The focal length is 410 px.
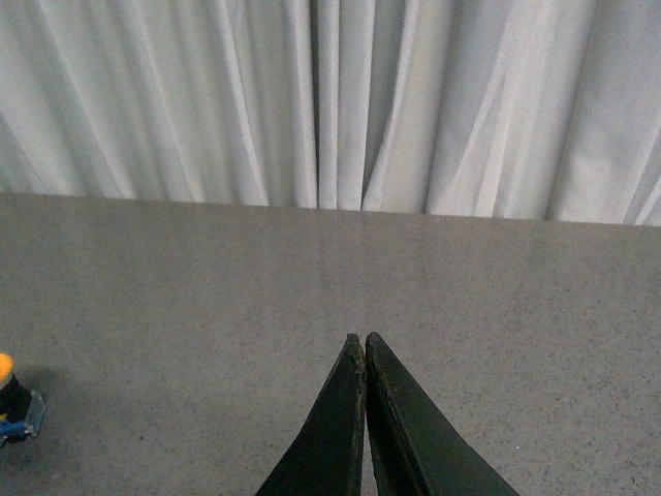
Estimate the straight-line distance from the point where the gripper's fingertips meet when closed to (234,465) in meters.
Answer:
0.266

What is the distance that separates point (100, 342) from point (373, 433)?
43.2 centimetres

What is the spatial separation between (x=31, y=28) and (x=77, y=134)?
16.3cm

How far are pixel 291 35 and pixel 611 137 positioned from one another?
1.433 feet

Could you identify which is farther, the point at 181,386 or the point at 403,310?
the point at 403,310

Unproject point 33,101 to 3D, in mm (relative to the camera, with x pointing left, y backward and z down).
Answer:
(508, -696, -259)

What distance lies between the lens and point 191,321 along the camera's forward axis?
0.458 metres

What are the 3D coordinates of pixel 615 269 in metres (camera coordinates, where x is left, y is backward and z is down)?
(-0.359, -0.515, 0.020)

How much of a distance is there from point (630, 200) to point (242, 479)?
1.974 ft

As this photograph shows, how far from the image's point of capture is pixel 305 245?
59.7 centimetres

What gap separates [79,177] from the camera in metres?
0.774

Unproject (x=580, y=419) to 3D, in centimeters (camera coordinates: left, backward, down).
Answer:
(-20.7, -33.7, 13.7)

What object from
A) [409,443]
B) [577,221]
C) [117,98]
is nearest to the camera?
[409,443]

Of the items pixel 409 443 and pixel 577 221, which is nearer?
pixel 409 443

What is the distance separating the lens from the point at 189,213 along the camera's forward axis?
0.703 meters

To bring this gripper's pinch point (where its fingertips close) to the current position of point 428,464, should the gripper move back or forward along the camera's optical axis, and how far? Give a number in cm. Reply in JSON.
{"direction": "back", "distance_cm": 4.0}

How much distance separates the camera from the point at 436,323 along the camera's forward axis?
1.454ft

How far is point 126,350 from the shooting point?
1.381 ft

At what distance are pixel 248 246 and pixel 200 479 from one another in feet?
1.138

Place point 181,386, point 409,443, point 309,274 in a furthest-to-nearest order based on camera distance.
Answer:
1. point 309,274
2. point 181,386
3. point 409,443

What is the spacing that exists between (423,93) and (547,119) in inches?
6.83

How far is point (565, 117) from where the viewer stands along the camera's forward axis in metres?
0.554

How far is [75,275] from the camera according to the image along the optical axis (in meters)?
0.544

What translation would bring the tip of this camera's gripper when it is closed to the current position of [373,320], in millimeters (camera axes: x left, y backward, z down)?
(-39, -351, 52)

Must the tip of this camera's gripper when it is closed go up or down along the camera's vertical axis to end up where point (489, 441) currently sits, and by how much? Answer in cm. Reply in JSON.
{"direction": "down", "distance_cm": 12.6}

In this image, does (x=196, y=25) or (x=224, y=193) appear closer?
(x=196, y=25)

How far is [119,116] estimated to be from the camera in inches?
27.17
